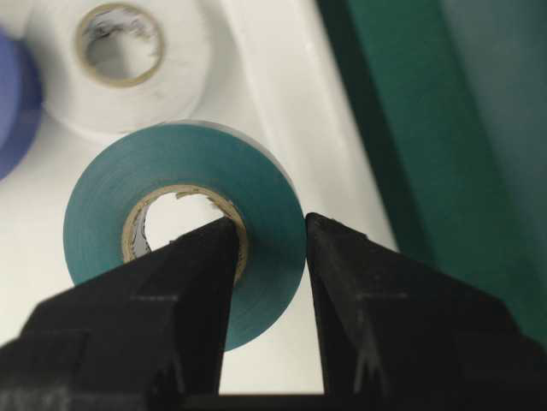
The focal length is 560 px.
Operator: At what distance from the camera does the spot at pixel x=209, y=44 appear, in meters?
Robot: ~0.242 m
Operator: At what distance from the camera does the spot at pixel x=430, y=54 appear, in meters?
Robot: ~0.281 m
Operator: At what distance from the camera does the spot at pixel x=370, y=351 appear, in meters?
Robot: ~0.085 m
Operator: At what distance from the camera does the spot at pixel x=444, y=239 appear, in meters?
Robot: ~0.271 m
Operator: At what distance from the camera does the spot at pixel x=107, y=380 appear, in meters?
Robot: ~0.078 m
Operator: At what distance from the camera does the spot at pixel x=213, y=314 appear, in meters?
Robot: ~0.125 m
